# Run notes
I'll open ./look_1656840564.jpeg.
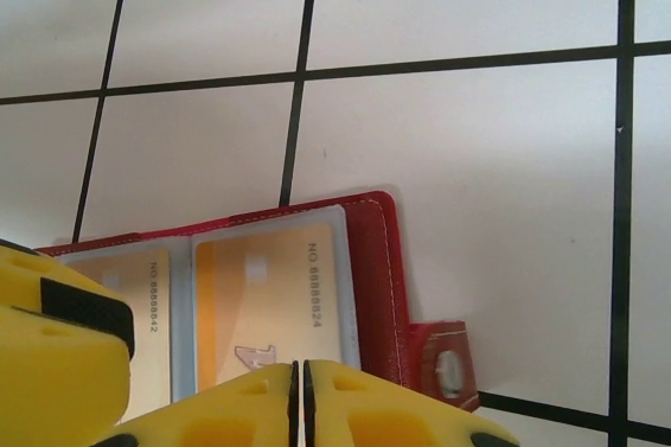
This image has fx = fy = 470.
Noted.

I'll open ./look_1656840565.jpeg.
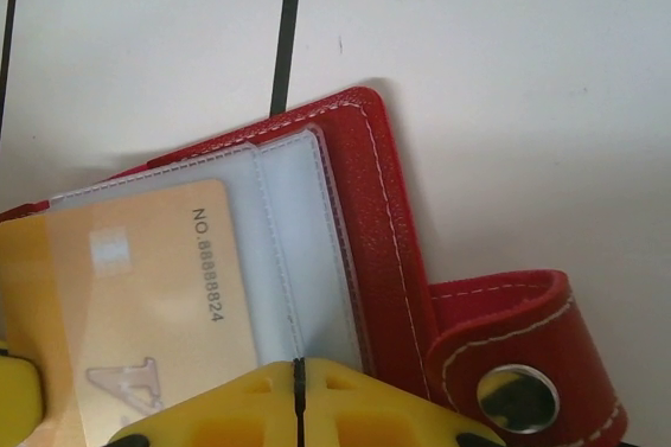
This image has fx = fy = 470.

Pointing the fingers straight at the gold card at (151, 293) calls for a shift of 3.2 centimetres left and 1.2 centimetres up.
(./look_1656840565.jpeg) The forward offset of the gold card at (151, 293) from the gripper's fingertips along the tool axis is 1.4 centimetres.
